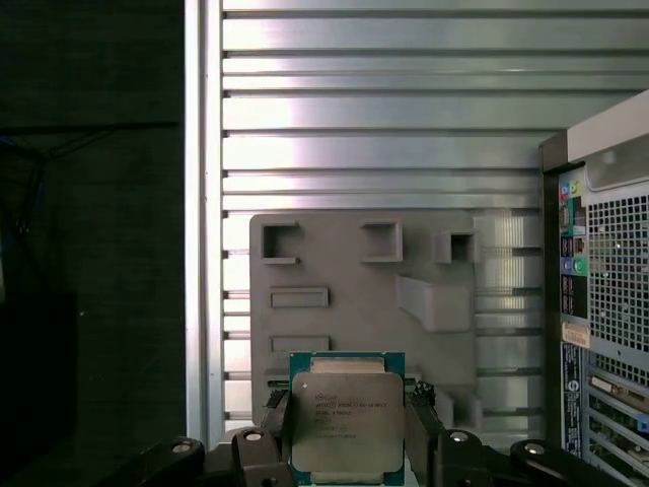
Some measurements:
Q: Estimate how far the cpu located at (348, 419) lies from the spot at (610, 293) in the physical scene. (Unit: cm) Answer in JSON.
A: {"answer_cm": 27.1}
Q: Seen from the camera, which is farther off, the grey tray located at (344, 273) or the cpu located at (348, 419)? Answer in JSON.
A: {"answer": "grey tray"}
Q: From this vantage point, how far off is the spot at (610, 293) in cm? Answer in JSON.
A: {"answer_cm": 31.2}
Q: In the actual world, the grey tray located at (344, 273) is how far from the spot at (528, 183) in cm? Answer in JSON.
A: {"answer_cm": 20.5}
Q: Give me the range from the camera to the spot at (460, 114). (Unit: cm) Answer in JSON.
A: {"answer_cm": 39.8}
